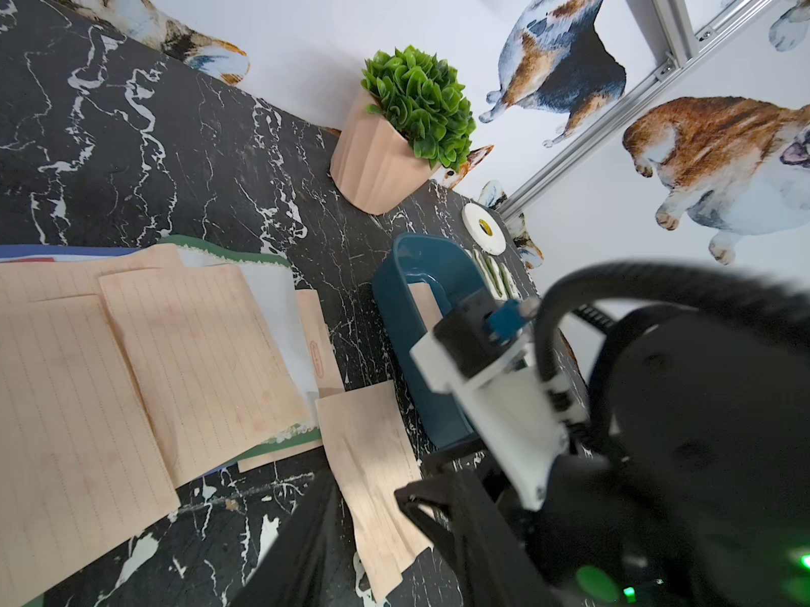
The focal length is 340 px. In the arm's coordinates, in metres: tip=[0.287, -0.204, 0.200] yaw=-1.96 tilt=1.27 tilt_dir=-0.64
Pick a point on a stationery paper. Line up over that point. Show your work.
Stationery paper: pixel (44, 475)
Spot straight below the gripper: (204, 553)
Offset right in the picture ≈ -0.090 m
Offset up in the picture ≈ 0.024 m
Picture right, in the arm's axes = (cos(yaw), sin(yaw)) = (cos(-1.96), sin(-1.96)) = (-0.379, -0.925)
Picture up, in the arm's axes = (-sin(yaw), cos(yaw)) = (0.925, -0.379)
Move = offset right * picture right + offset up * picture up = -0.090 * (-0.379, -0.925) + 0.024 * (0.925, -0.379) = (0.056, 0.074) m
Target = tip + move = (0.287, -0.204) + (0.056, 0.074) = (0.343, -0.130) m
Distance to move = sqrt(0.056^2 + 0.074^2) = 0.093 m
Lined up to begin with (within 0.02 m)? 0.093 >= 0.02, so no
